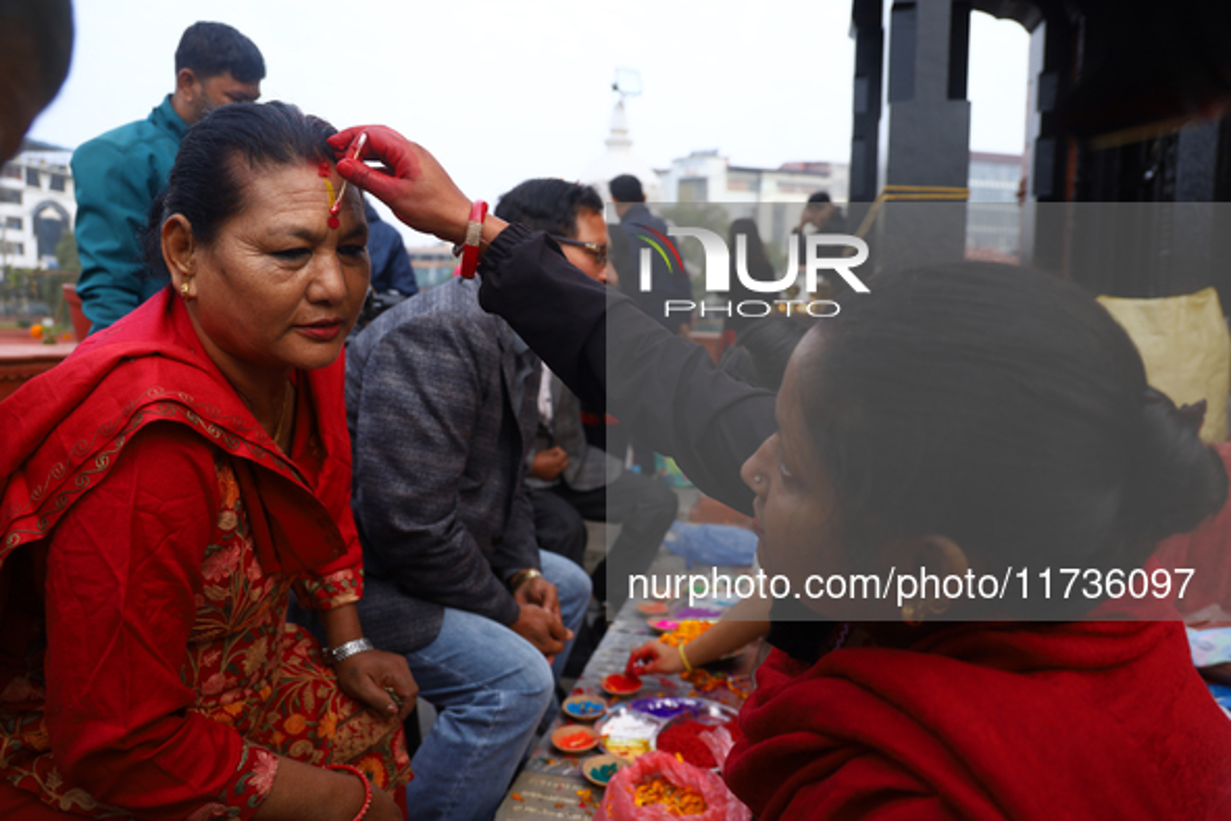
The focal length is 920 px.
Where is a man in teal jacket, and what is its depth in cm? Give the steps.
Location: (148, 167)
Endpoints: (82, 309), (225, 26)
Apparent size = sqrt((225 - 82)^2 + (309 - 26)^2) = 317 px
Actual size: about 75.0 cm
Depth = focal length * actual size / apparent size = 920 * 75.0 / 317 = 217.7 cm
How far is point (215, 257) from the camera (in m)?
1.251
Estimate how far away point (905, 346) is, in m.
0.866
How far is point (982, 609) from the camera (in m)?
0.908
